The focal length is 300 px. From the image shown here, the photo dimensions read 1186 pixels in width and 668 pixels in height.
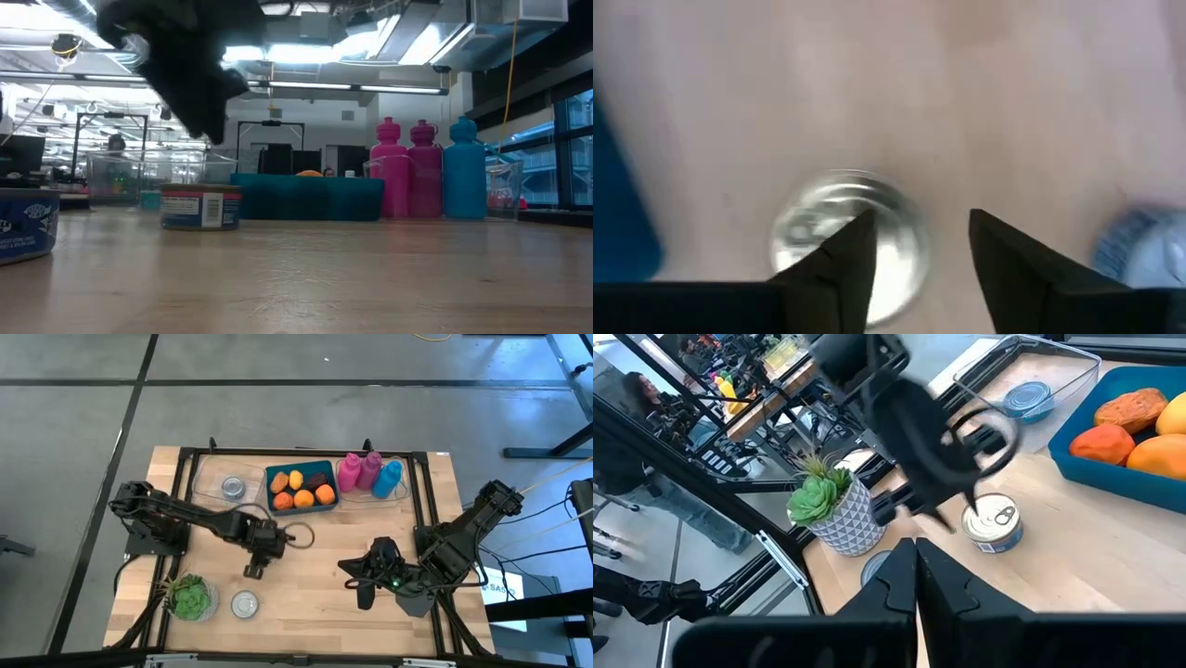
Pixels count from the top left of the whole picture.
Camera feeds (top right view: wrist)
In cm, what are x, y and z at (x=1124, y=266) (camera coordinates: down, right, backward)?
(6.0, 14.7, -18.7)

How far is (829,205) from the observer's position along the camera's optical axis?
19.9 cm

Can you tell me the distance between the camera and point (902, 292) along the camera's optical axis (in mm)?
200

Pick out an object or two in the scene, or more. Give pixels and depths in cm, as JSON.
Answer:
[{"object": "can", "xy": [891, 263], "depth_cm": 19.9}]

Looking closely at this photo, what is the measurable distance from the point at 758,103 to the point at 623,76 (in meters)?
0.091

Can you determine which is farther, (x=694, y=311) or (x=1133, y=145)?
(x=1133, y=145)

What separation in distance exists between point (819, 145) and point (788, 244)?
0.068m

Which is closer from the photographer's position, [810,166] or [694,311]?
[694,311]

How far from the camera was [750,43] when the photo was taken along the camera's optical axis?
0.197 meters

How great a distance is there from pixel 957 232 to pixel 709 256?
166mm

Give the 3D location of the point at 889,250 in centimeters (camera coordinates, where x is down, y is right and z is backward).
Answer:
(5.3, -0.2, -19.9)

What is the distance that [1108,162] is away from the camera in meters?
0.202

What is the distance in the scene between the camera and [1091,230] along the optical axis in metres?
0.202

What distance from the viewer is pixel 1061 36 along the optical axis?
7.91 inches

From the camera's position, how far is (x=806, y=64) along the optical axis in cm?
19.8

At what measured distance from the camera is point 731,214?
19.8 cm

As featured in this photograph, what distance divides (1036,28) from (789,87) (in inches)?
6.71

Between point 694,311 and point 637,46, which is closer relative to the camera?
point 694,311
